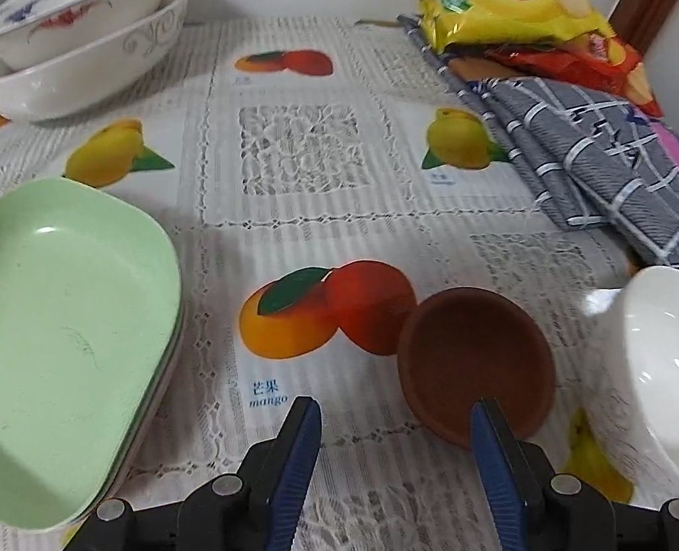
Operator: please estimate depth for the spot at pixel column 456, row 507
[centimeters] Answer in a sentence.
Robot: The distance from the camera to the spot at pixel column 456, row 507 comes out to 14.6cm.
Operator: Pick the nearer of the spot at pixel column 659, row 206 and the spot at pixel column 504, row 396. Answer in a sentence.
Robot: From the camera's viewpoint, the closer of the spot at pixel column 659, row 206 and the spot at pixel column 504, row 396 is the spot at pixel column 504, row 396.
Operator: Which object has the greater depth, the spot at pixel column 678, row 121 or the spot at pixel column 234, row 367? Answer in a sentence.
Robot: Between the spot at pixel column 678, row 121 and the spot at pixel column 234, row 367, the greater distance from the camera belongs to the spot at pixel column 678, row 121.
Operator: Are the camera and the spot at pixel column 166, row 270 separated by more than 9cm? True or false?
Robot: True
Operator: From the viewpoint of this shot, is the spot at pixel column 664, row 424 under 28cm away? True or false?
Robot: True
